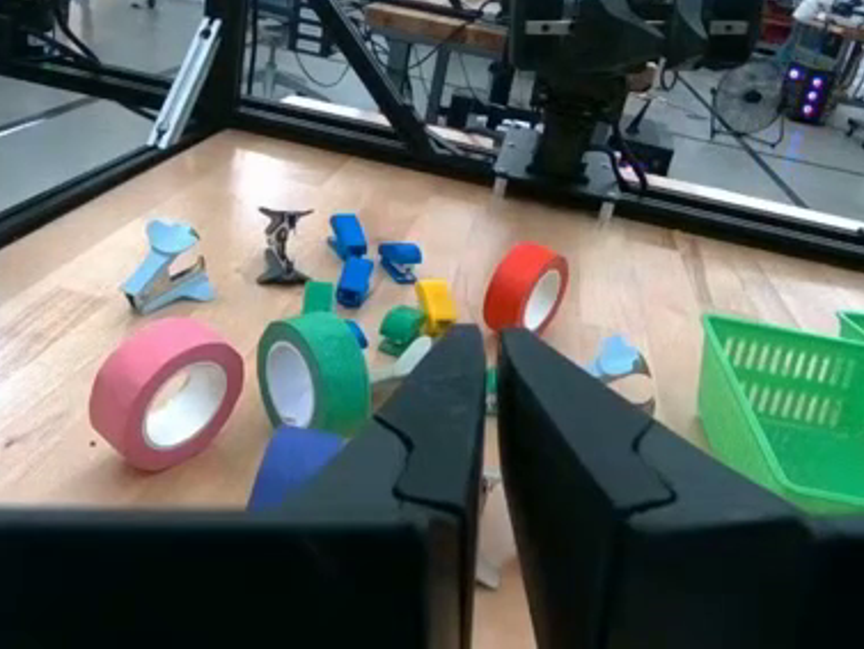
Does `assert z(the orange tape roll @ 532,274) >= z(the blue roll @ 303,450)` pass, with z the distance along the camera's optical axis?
yes
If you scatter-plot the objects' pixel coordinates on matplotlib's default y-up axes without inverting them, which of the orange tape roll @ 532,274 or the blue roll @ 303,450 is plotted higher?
the blue roll
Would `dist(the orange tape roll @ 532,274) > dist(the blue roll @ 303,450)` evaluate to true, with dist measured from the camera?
yes
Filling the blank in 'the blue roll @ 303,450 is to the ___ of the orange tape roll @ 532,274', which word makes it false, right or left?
right
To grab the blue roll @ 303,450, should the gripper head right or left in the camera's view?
left
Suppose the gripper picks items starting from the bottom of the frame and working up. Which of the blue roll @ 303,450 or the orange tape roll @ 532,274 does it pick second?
the orange tape roll
